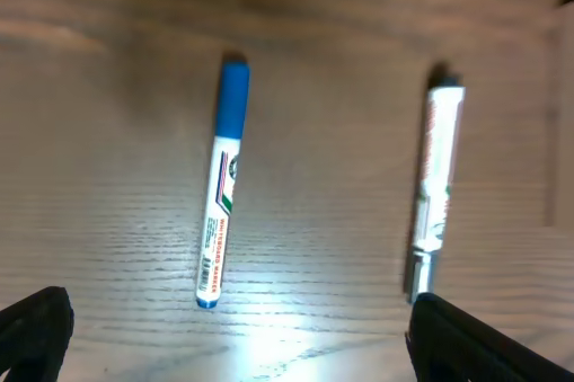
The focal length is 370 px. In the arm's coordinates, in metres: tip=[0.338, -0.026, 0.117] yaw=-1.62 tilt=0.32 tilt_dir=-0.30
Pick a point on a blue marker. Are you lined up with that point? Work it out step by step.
Blue marker: at (219, 191)
Spot straight below the gripper: (221, 211)
Error right in the picture: about -0.001 m
Error up in the picture: about 0.012 m
Picture right, in the arm's axes = (cos(yaw), sin(yaw)) = (cos(-1.62), sin(-1.62)) = (-0.049, -0.999)
Picture up, in the arm's axes = (-sin(yaw), cos(yaw)) = (0.999, -0.049)
Move = error right * picture right + error up * picture up = -0.001 * (-0.049, -0.999) + 0.012 * (0.999, -0.049) = (0.012, 0.000) m
Goal = tip + move = (0.338, -0.026) + (0.012, 0.000) = (0.350, -0.026) m
Distance to move = sqrt(0.012^2 + 0.000^2) = 0.012 m
Lined up (within 0.02 m)? 0.012 < 0.02, so yes
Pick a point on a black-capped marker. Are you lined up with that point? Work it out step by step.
Black-capped marker: at (435, 191)
Spot straight below the gripper: (221, 211)
Error right in the picture: about 0.125 m
Error up in the picture: about 0.011 m
Picture right, in the arm's axes = (cos(yaw), sin(yaw)) = (cos(-1.62), sin(-1.62)) = (-0.049, -0.999)
Picture up, in the arm's axes = (-sin(yaw), cos(yaw)) = (0.999, -0.049)
Move = error right * picture right + error up * picture up = 0.125 * (-0.049, -0.999) + 0.011 * (0.999, -0.049) = (0.005, -0.125) m
Goal = tip + move = (0.338, -0.026) + (0.005, -0.125) = (0.343, -0.151) m
Distance to move = sqrt(0.005^2 + (-0.125)^2) = 0.125 m
Lined up (within 0.02 m)? 0.125 >= 0.02, so no
